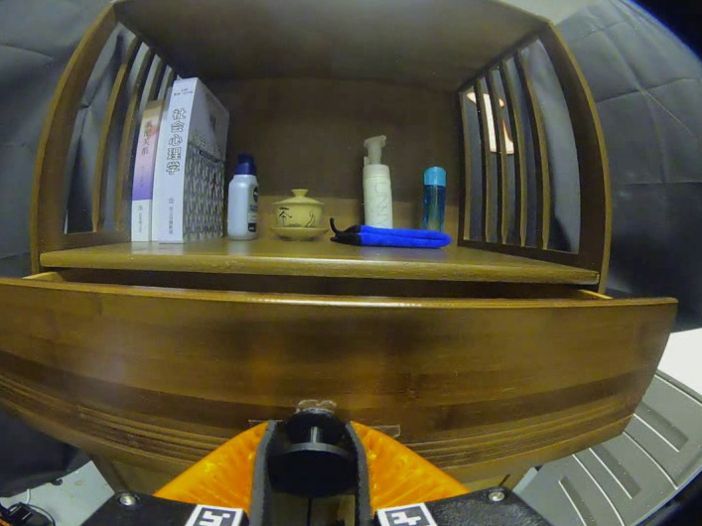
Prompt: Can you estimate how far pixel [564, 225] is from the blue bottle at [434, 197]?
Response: approx. 21.6 centimeters

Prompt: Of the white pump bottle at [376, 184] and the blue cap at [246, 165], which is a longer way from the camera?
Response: the white pump bottle

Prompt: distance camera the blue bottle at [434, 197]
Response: approx. 48.2 centimeters

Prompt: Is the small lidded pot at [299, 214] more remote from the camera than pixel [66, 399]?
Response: yes

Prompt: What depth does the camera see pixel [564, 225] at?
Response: approx. 31.1 centimeters

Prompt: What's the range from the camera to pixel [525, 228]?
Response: approx. 39.4 centimeters

